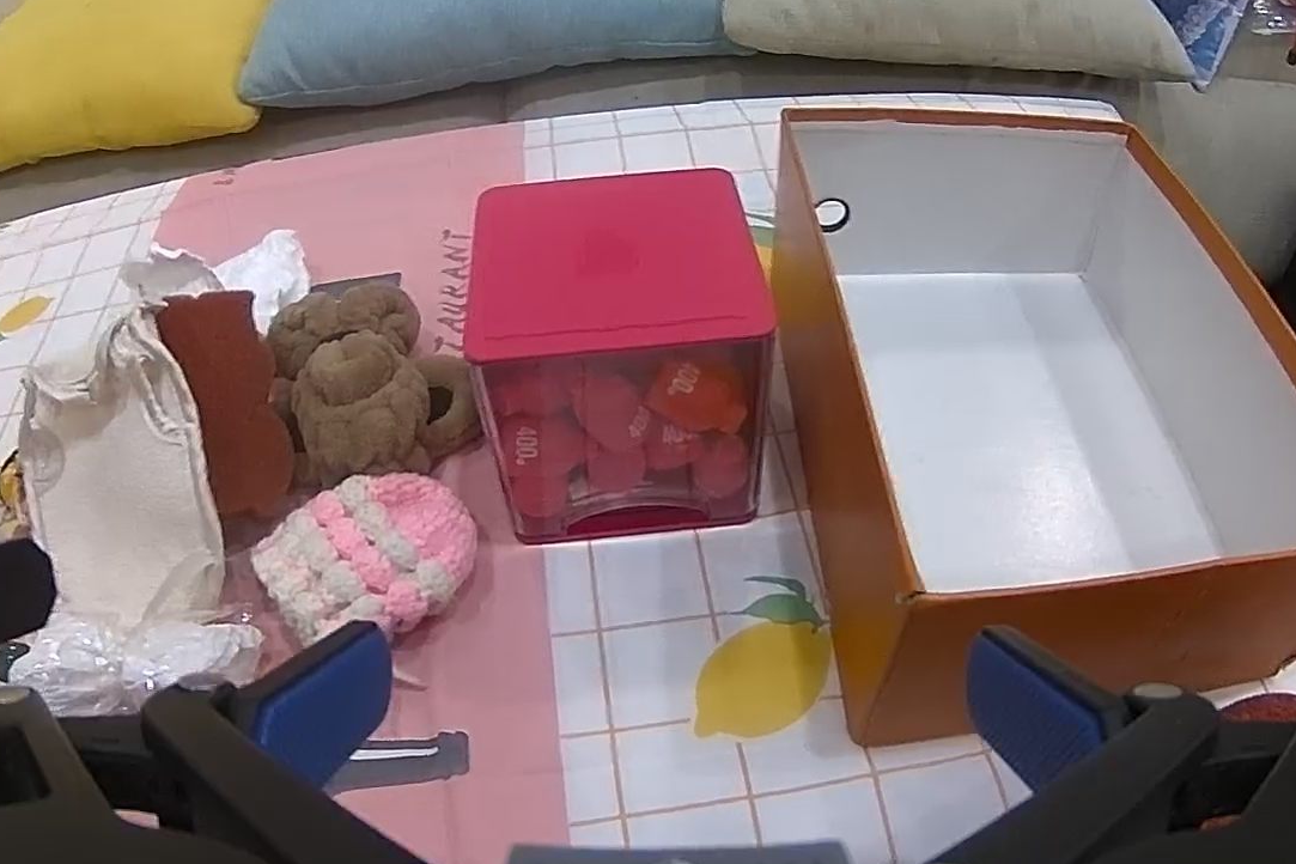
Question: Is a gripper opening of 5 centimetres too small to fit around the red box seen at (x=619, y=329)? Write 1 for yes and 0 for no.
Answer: 1

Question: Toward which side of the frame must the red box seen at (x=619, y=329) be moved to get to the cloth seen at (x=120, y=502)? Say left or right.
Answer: left

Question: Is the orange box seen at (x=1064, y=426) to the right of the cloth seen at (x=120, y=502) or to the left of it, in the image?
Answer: right

